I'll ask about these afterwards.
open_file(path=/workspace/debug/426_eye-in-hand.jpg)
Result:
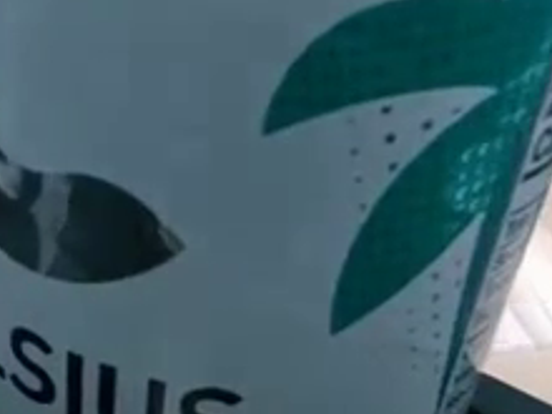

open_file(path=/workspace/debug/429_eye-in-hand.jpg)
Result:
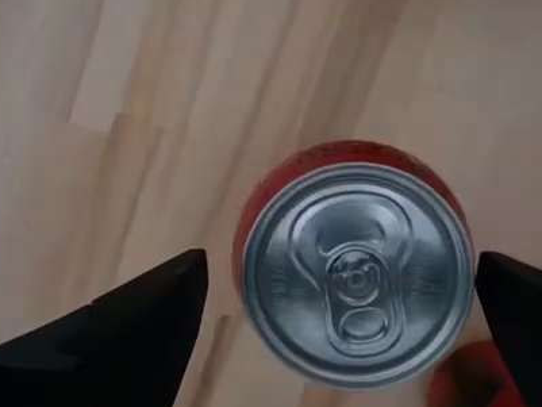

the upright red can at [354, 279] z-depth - 4.0 inches.
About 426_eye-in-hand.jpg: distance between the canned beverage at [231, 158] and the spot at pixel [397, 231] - 0.5 inches.
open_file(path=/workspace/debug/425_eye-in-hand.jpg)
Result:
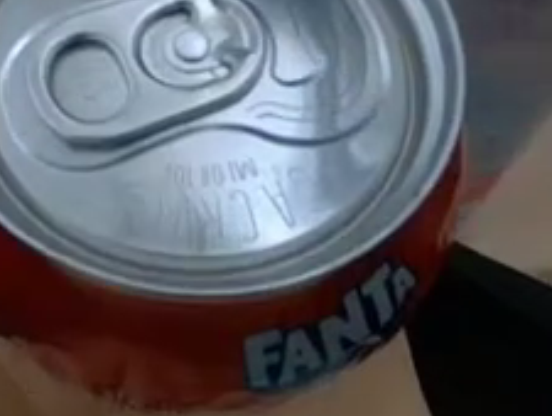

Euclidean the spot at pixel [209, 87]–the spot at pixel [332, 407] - 12.7 inches.
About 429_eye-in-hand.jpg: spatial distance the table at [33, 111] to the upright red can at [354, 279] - 7.9 inches.
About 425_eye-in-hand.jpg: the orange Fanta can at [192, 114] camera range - 3.1 inches.
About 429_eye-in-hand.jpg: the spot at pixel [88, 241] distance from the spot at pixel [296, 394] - 5.3 inches.
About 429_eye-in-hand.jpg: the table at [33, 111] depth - 9.1 inches.
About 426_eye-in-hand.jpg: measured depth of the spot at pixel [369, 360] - 2.5 inches.
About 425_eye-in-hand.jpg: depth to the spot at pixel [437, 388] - 4.1 inches.
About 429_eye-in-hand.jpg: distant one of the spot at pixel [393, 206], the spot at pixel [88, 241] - The spot at pixel [88, 241].
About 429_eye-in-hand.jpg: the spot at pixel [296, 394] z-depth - 9.1 inches.
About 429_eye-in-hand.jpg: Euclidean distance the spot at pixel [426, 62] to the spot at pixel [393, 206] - 5.5 inches.
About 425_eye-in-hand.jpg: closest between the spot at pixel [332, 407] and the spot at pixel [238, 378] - The spot at pixel [238, 378].
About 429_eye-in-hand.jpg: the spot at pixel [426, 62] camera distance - 8.2 inches.
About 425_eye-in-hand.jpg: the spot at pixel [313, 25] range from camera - 3.4 inches.
